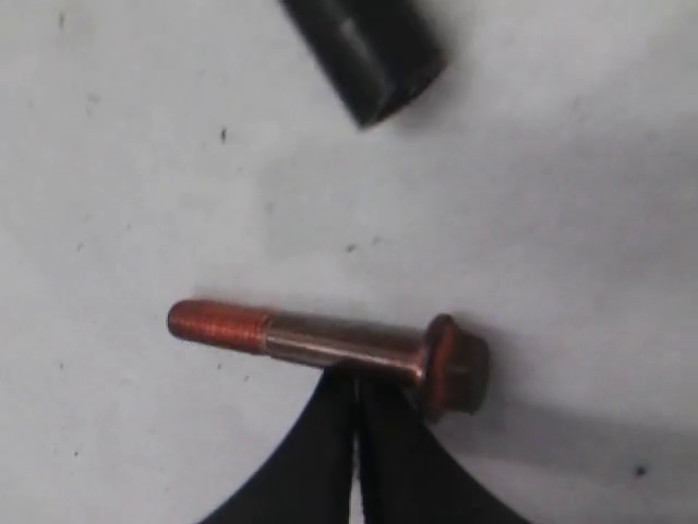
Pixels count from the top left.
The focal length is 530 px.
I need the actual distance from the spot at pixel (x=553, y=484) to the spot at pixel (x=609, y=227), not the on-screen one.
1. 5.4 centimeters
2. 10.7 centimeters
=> 1
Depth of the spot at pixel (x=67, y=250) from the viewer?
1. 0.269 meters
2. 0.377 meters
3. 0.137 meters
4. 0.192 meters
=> 3
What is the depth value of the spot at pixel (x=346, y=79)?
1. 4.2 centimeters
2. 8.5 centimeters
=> 2
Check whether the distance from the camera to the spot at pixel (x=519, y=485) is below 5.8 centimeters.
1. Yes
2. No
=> 2
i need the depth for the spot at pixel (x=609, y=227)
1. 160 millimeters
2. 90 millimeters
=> 2
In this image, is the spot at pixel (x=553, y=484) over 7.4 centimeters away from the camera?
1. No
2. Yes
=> 2
